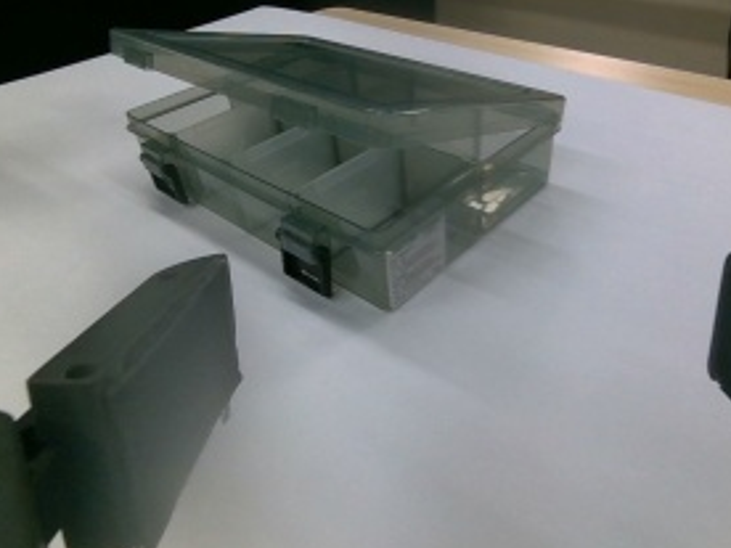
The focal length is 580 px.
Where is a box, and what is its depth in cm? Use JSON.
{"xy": [372, 120], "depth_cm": 20.3}
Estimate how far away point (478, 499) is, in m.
0.166
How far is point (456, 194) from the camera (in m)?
0.231
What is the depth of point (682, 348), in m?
0.206
